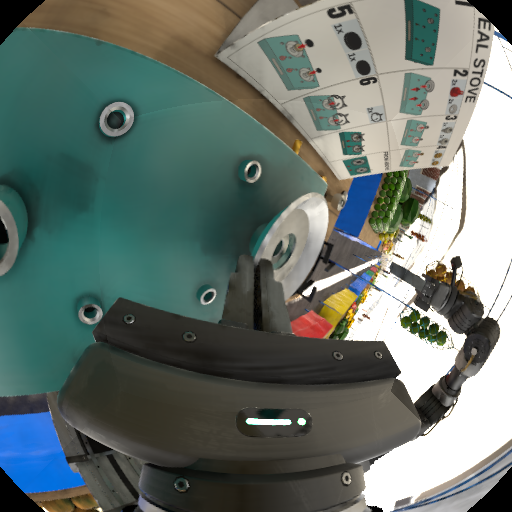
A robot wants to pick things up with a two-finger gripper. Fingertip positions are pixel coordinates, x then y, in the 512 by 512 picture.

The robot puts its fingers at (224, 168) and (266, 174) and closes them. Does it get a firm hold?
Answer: Yes

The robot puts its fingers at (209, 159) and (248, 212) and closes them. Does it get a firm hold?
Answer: No

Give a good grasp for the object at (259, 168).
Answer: [[241, 193], [254, 147]]

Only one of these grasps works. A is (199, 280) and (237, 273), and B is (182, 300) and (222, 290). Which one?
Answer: B

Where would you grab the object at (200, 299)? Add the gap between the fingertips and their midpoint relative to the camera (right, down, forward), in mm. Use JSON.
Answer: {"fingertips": [[190, 307], [218, 278]], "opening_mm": 39, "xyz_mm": [-49, 35, 183]}

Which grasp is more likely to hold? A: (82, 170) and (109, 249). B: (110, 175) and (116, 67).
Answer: B

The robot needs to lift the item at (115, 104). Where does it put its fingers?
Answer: [[92, 96], [138, 145]]

